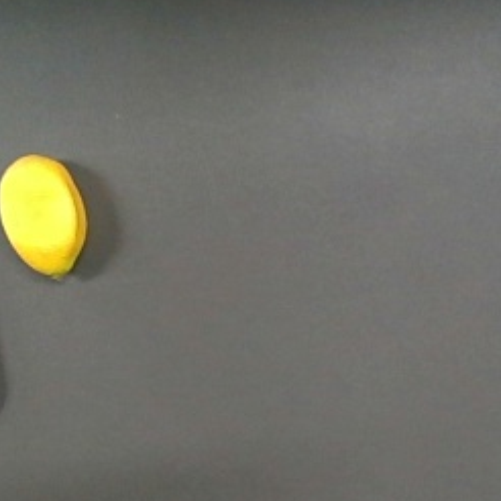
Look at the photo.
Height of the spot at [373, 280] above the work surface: 0 centimetres
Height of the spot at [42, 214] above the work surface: 4 centimetres
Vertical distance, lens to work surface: 60 centimetres
